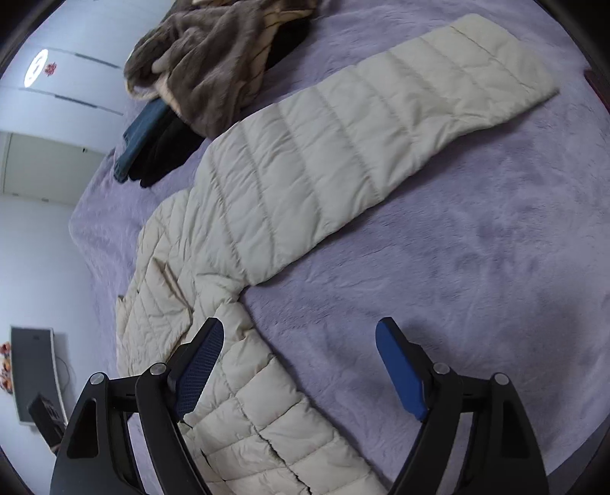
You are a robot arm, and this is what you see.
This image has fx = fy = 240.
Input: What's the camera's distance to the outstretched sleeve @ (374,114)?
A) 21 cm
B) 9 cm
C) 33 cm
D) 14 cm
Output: D)
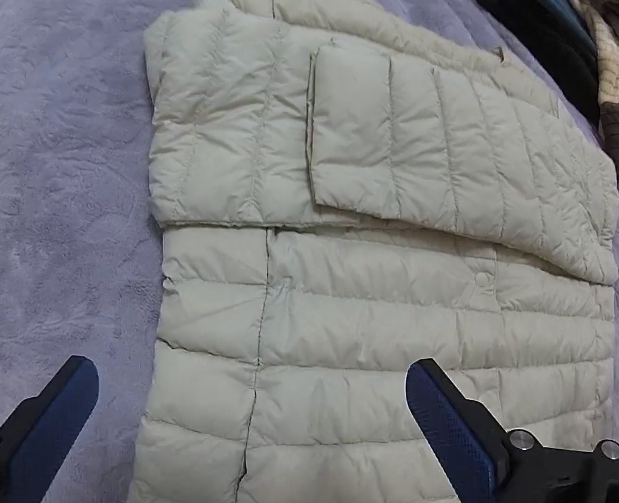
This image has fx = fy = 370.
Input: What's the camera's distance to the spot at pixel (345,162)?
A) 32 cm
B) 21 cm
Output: B)
